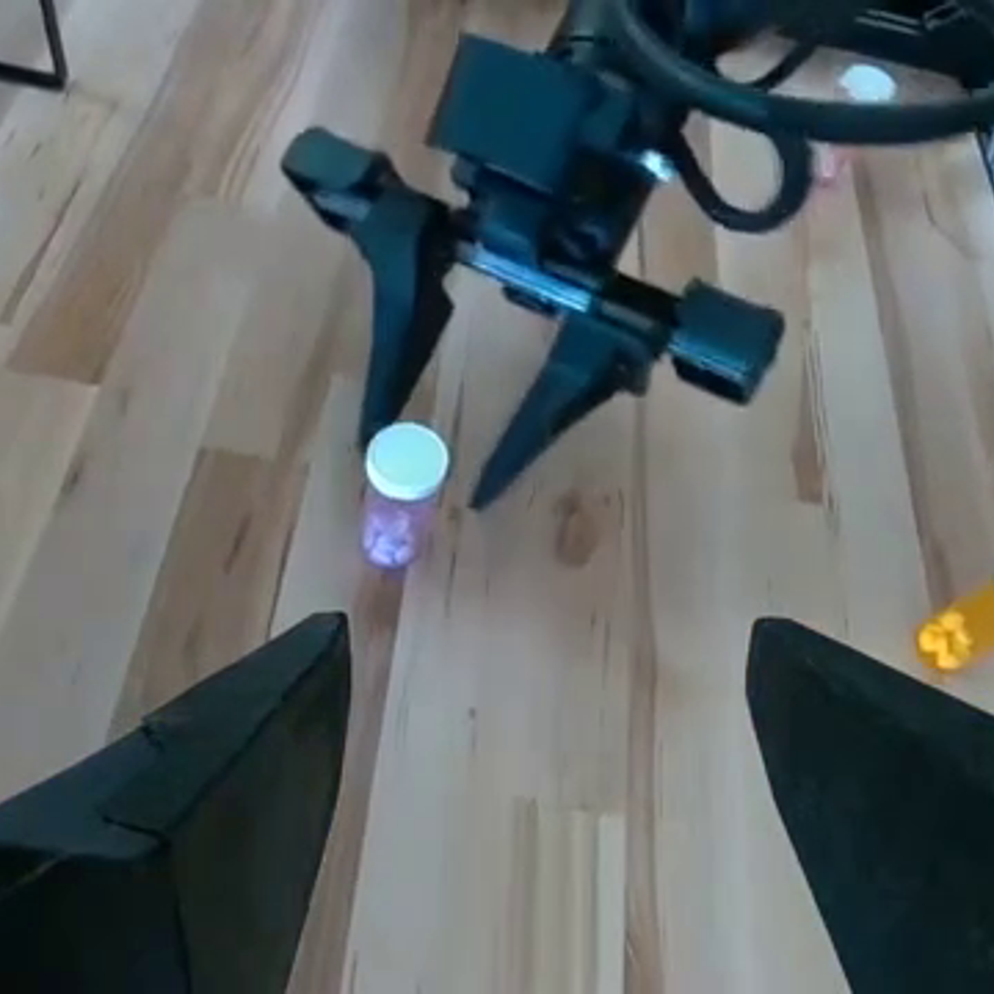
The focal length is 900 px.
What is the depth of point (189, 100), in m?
0.453
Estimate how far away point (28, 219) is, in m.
0.395
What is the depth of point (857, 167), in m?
0.537
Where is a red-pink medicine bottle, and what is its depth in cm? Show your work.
Pixel: (410, 454)
Edges: (369, 494), (438, 497)
Apparent size = √((438 − 369)² + (497 − 494)²) = 69 px
Actual size ≈ 2.3 cm
Distance = focal length × actual size / apparent size = 900 × 2.3 / 69 = 30.0 cm
